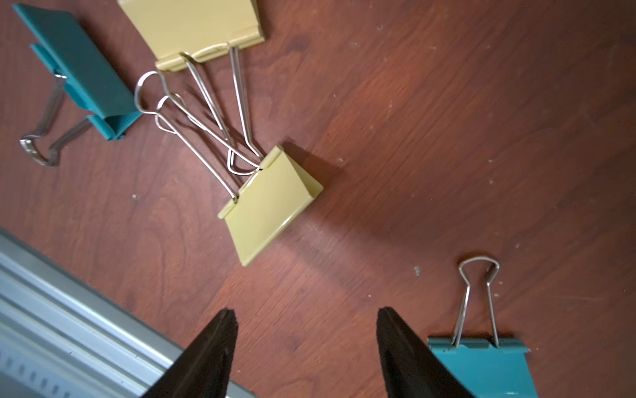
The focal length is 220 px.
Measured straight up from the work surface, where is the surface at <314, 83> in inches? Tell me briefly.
Measured up from the work surface, the surface at <314, 83> is at 0.0 in.
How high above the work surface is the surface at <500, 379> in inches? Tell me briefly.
The surface at <500, 379> is 0.7 in above the work surface.
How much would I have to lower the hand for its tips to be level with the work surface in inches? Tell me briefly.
The fingertips are 1.7 in off the work surface.
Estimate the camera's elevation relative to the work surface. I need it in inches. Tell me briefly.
The camera is 4.5 in above the work surface.
